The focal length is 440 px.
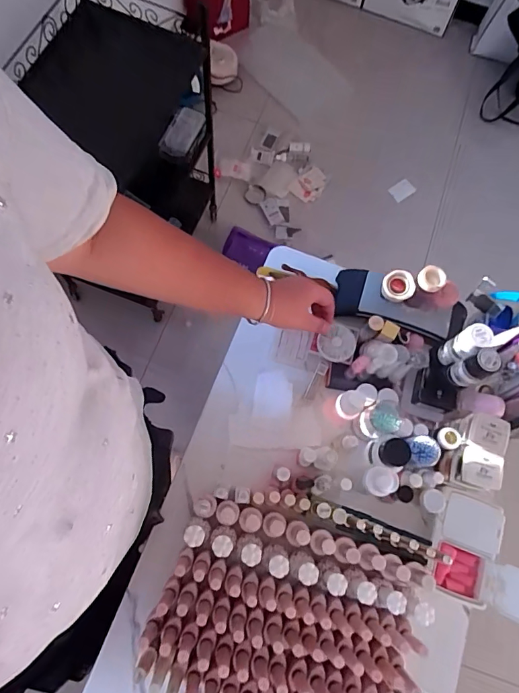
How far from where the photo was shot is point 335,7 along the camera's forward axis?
75.70 inches

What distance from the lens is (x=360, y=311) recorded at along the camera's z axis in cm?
67.8

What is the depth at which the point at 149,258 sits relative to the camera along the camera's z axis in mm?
506

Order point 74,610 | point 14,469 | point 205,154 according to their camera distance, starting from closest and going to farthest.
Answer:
point 14,469 → point 74,610 → point 205,154

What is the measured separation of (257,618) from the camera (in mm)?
545

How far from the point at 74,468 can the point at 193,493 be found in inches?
11.77

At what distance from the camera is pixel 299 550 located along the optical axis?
1.900 ft

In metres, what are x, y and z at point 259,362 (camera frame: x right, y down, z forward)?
(0.001, 0.024, 0.676)

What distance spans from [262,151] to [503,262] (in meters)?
1.361

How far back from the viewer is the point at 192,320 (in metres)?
1.510

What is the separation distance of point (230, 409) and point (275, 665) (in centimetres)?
31.9

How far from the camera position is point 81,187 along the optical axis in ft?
1.217

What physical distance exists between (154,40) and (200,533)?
1.042 meters

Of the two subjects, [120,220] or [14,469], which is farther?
[120,220]

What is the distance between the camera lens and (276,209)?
1.633 m

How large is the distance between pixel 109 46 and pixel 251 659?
1.232 meters

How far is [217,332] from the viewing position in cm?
148.5

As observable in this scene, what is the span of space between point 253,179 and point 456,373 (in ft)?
4.229

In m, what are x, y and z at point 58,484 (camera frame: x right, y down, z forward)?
(-0.139, 0.096, 0.305)

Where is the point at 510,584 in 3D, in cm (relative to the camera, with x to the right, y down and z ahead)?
(33.1, 31.3, 58.1)

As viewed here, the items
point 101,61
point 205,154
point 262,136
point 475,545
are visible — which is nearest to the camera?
point 475,545

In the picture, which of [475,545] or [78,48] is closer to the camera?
[475,545]
